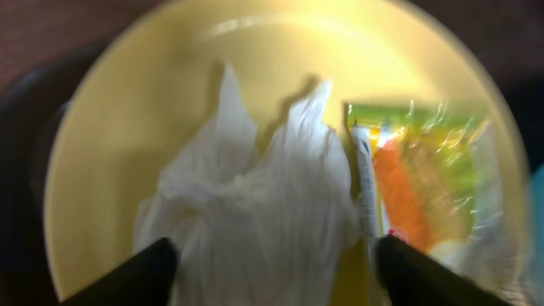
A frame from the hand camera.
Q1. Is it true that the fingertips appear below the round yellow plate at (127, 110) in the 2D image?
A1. Yes.

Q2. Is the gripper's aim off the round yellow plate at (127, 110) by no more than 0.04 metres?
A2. No.

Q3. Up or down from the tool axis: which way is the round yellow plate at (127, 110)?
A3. Move up.

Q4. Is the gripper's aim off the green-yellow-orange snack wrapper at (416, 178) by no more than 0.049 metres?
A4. No.

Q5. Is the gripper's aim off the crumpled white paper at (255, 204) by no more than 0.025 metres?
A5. Yes.

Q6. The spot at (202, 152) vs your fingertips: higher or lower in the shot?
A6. In the shot, the spot at (202, 152) appears higher than the fingertips.

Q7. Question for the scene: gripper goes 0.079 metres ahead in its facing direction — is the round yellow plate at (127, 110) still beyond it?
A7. No.

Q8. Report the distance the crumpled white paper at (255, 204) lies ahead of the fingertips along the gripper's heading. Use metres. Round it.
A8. Approximately 0.01 metres.

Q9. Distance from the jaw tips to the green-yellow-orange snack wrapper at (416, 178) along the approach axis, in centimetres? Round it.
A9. 3 centimetres in the pointing direction.

